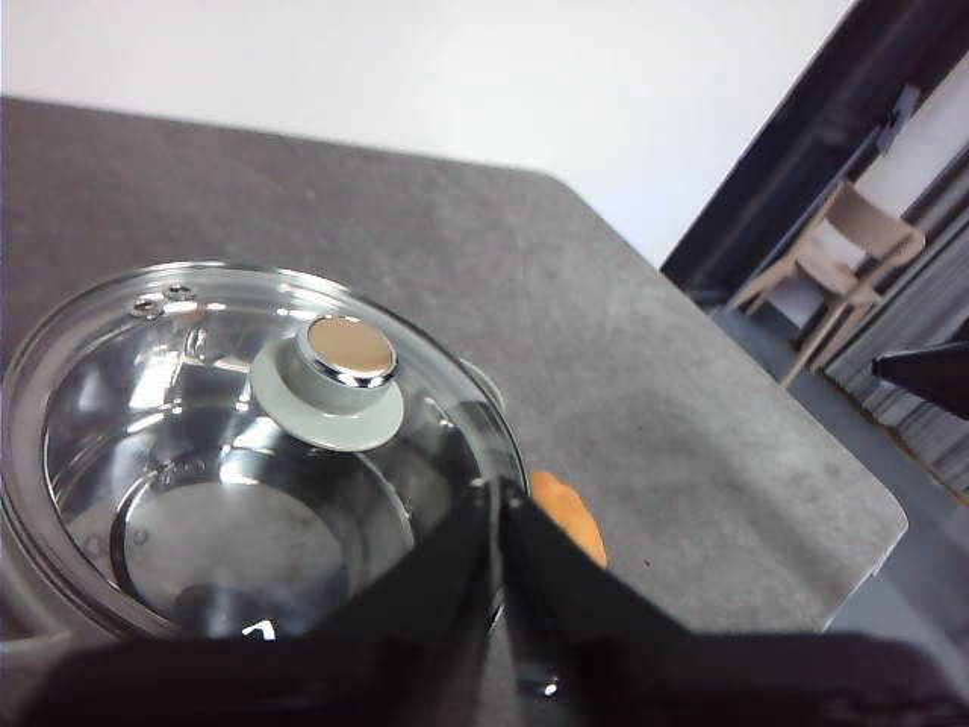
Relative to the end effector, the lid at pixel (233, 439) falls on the left.
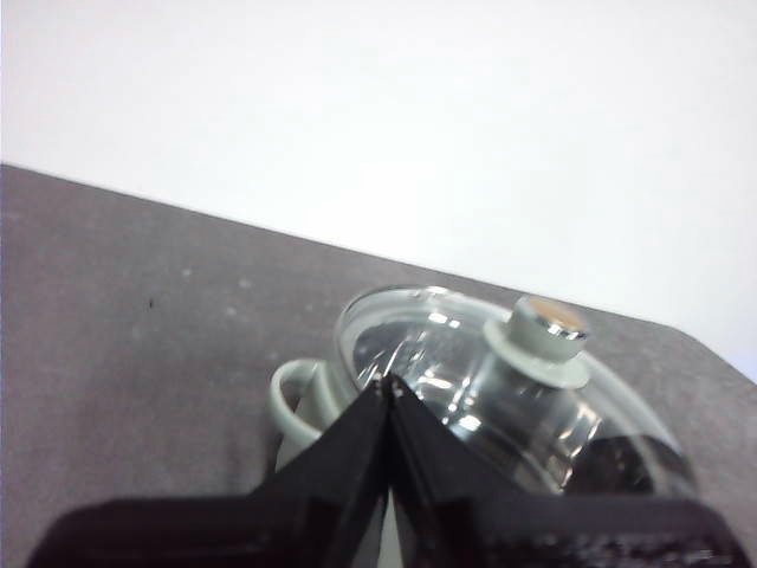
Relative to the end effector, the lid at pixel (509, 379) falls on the right.
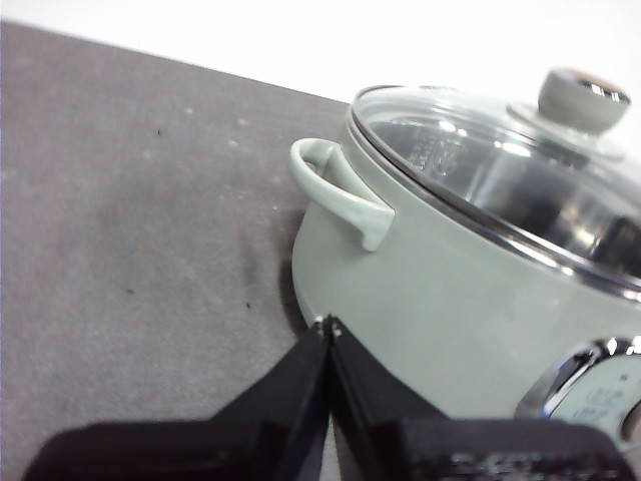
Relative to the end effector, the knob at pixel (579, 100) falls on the right.
